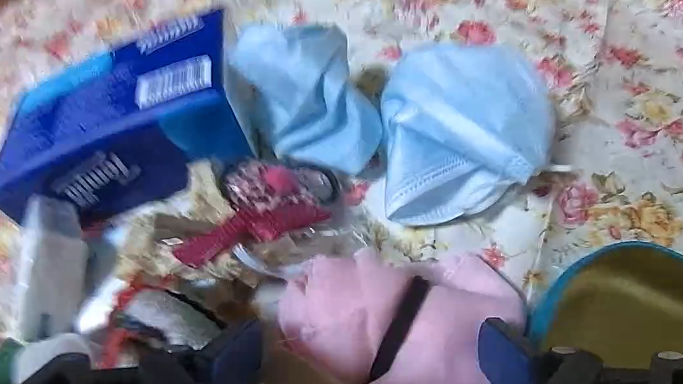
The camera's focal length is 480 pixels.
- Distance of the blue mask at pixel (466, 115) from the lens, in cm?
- Depth: 20 cm.
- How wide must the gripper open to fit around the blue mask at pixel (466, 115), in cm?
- Maybe 8 cm.
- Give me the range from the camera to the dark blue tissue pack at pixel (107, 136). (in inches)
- 8 in, roughly.
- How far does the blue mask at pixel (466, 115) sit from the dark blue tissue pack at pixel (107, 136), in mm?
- It's about 169 mm.
